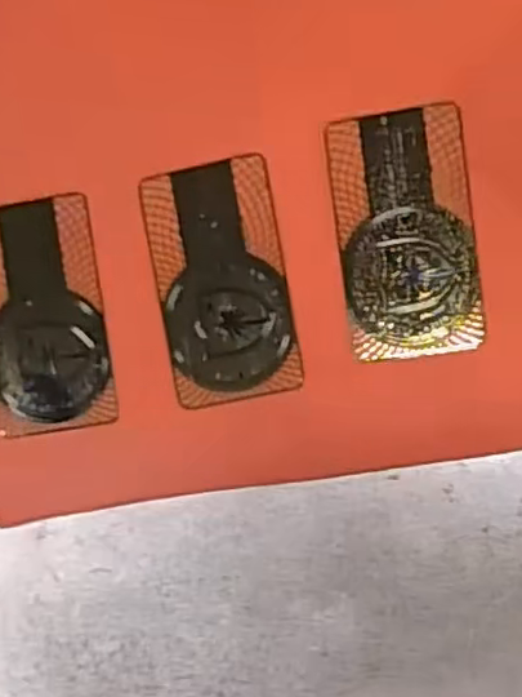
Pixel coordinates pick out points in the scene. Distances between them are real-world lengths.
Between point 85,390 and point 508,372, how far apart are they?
0.16 m

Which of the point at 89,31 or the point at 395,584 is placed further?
the point at 89,31

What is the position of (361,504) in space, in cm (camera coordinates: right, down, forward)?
(3.8, 5.9, 29.3)

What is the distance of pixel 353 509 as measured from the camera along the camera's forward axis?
0.29 metres

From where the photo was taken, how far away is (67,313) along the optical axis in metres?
0.32

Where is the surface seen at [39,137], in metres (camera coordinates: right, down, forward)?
(-0.079, -0.073, 0.325)

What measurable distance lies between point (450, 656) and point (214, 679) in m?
0.09

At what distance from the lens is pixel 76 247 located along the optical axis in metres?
0.32

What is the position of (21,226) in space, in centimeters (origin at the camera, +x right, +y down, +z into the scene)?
(-8.9, -4.2, 32.7)

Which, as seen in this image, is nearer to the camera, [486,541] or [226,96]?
[486,541]

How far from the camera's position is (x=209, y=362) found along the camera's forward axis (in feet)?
1.00

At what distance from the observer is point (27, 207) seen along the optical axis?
0.33 m

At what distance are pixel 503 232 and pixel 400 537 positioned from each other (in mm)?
115

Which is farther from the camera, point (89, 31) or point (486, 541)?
point (89, 31)

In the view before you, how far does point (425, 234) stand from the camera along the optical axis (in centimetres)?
29.4

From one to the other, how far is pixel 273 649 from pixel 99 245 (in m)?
0.17

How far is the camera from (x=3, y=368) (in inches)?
12.64

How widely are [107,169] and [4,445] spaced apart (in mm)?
111

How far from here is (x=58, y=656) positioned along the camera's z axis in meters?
0.31

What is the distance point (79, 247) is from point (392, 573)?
6.69 inches

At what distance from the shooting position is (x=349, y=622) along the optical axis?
28.7 cm
